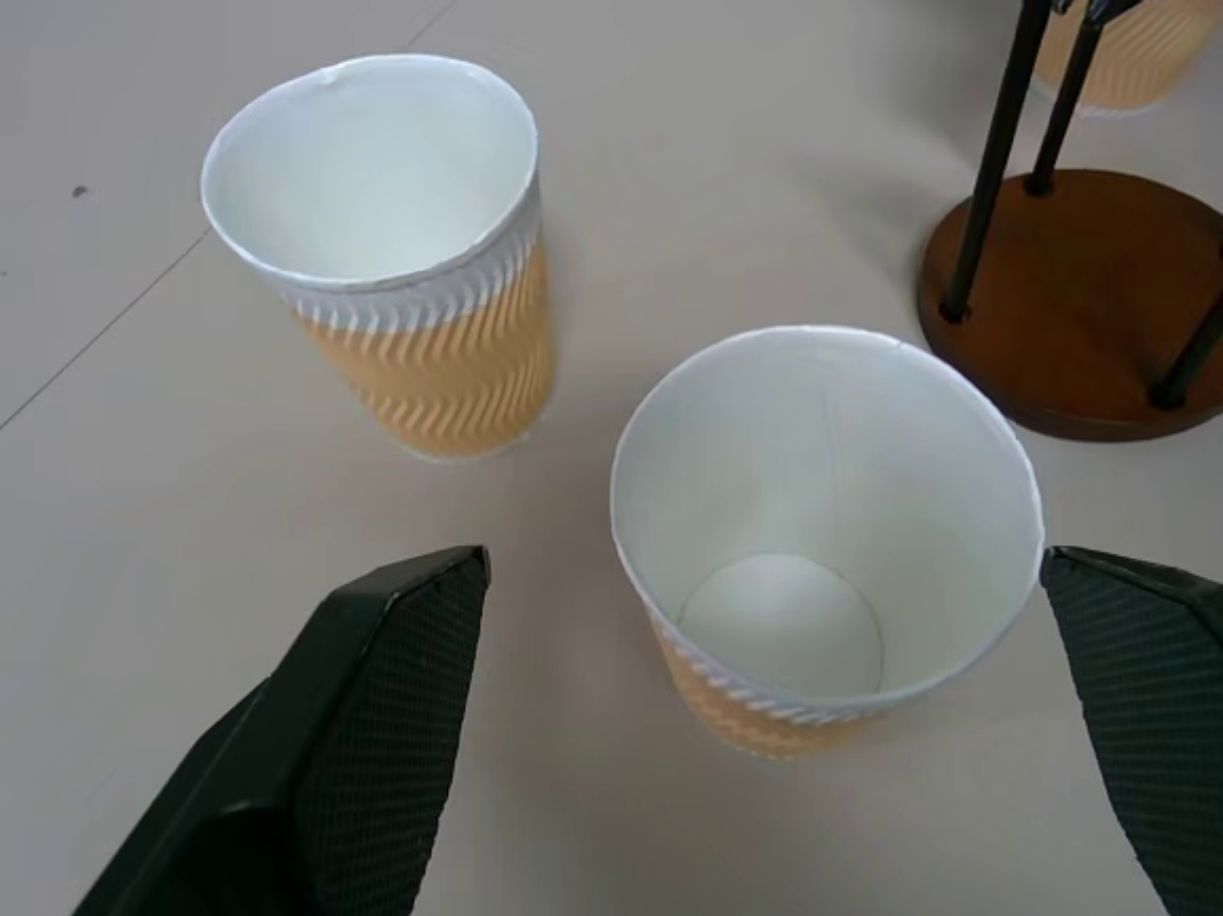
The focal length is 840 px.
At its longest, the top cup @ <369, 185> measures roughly 3.8 in.
